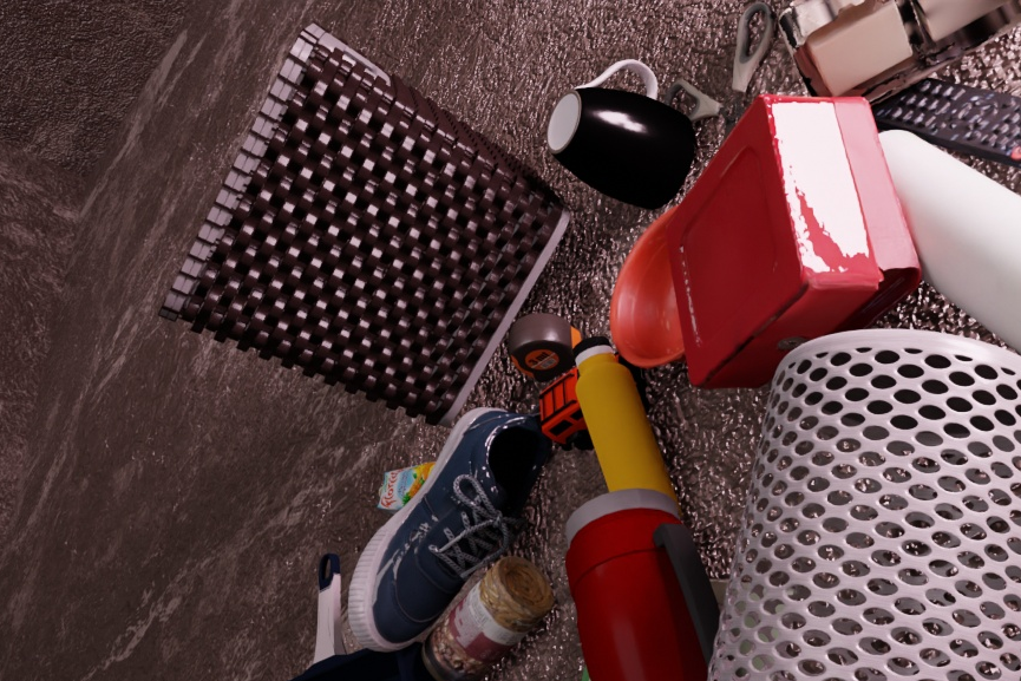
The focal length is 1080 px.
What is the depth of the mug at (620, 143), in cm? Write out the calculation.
Endpoints: (579, 86), (668, 203)
True span ≈ 11.8 cm
Apparent span = √((668 - 579)² + (203 - 86)²) = 147 px
Depth = focal length · true span / apparent span = 1080 · 11.8 / 147 = 86.7 cm
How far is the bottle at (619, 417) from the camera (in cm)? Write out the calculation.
Endpoints: (588, 339), (640, 489)
True span ≈ 11.3 cm
Apparent span = √((640 - 588)² + (489 - 339)²) = 159 px
Depth = focal length · true span / apparent span = 1080 · 11.3 / 159 = 76.8 cm
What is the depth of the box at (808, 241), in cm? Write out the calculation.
Endpoints: (764, 94), (764, 384)
True span ≈ 17.3 cm
Apparent span = 384 - 94 = 290 px
Depth = focal length · true span / apparent span = 1080 · 17.3 / 290 = 64.4 cm
